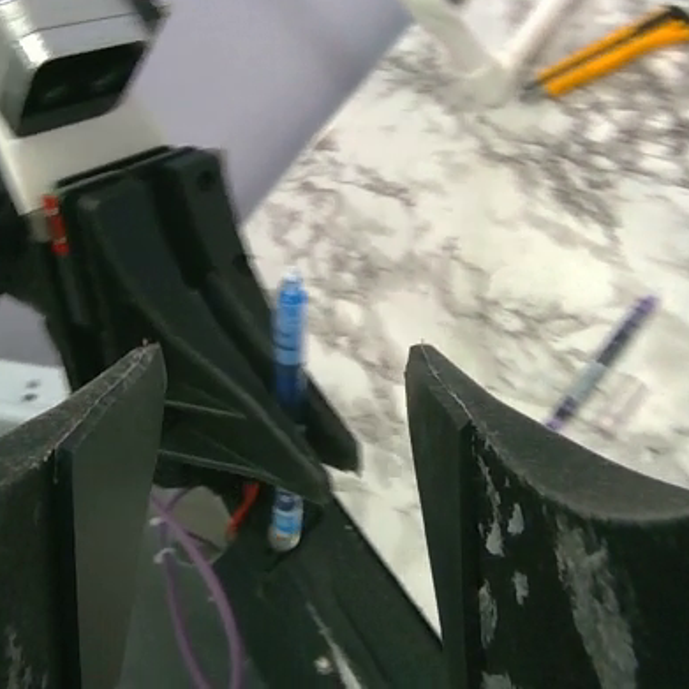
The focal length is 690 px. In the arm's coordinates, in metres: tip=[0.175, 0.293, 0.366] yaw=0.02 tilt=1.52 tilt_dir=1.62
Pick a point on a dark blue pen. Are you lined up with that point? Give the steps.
Dark blue pen: pixel (589, 379)
Going straight down, the gripper lands at: (672, 613)
Error right in the image ≈ -0.008 m
Error up in the image ≈ 0.144 m
Image right, in the arm's axes = (cos(yaw), sin(yaw)) = (cos(0.02), sin(0.02)) = (1.000, 0.020)
Image up, in the arm's axes = (-sin(yaw), cos(yaw)) = (-0.020, 1.000)
Move = error right * image right + error up * image up = -0.008 * (1.000, 0.020) + 0.144 * (-0.020, 1.000) = (-0.011, 0.144) m
Goal = tip + move = (0.175, 0.293) + (-0.011, 0.144) = (0.164, 0.437) m
Length of the move = sqrt((-0.011)^2 + 0.144^2) = 0.144 m
Lined up (within 0.02 m)? 0.144 >= 0.02, so no
